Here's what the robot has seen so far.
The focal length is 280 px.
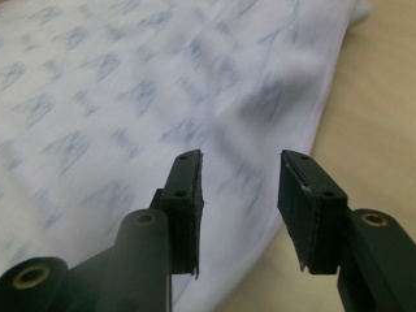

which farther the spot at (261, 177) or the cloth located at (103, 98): cloth located at (103, 98)
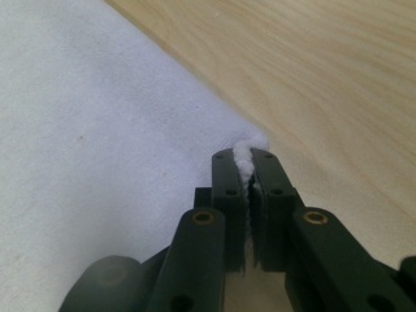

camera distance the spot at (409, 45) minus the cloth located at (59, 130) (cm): -2.6
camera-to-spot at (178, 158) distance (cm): 12.1
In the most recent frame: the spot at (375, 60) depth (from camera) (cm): 12.8
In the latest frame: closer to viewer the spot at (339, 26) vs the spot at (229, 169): spot at (229, 169)
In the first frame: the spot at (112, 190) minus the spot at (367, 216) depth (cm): 10.6
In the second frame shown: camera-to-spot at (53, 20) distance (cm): 18.9
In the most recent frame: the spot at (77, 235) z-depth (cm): 12.8
